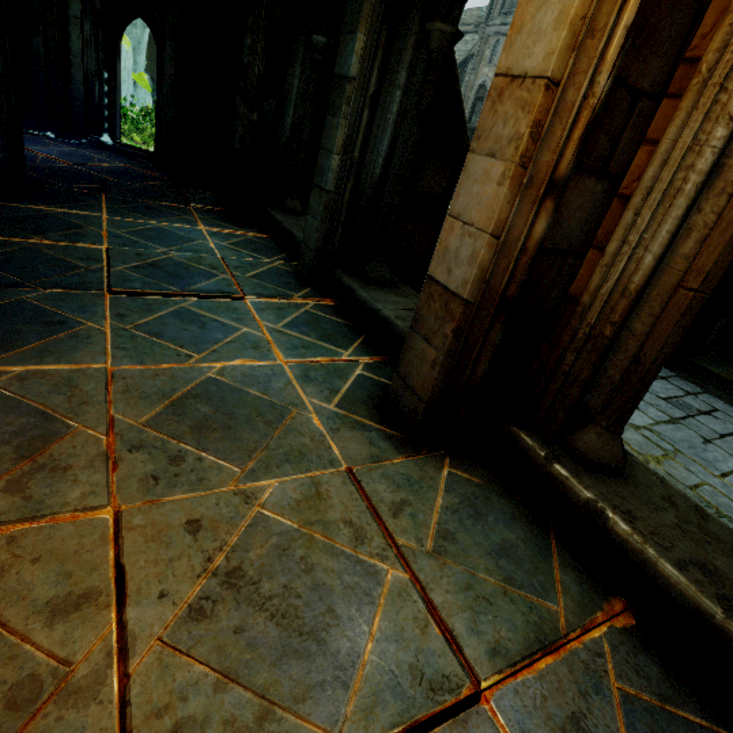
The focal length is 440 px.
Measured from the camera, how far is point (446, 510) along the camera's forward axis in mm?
2266

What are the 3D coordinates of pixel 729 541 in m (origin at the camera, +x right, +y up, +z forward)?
(1.74, -0.83, 2.18)

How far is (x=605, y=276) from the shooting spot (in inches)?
85.3

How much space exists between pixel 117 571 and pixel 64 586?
160 millimetres

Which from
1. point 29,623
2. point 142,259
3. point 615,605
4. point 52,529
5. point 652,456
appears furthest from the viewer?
point 652,456

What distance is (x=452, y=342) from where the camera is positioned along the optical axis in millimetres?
2381

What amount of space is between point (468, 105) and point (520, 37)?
4475 cm

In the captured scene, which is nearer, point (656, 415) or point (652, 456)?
point (652, 456)

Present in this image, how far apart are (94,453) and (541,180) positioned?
241 cm

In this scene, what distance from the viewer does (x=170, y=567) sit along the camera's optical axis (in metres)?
1.63

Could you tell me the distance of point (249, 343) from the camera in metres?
3.27

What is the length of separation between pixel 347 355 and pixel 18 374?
6.85 feet

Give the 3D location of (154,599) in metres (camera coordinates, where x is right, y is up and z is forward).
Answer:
(-0.74, -0.80, 1.53)

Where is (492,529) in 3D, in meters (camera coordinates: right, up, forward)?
(0.63, -0.81, 2.24)

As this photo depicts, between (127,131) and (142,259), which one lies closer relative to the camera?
(142,259)

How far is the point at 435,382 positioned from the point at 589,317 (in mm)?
861

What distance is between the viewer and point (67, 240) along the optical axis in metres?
4.02

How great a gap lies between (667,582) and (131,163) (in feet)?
31.9

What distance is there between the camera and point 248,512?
1.94m

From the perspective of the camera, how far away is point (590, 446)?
2.38 m

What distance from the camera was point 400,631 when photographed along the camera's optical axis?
5.46 ft

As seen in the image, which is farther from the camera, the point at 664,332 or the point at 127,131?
the point at 127,131

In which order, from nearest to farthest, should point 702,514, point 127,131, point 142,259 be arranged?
point 702,514
point 142,259
point 127,131
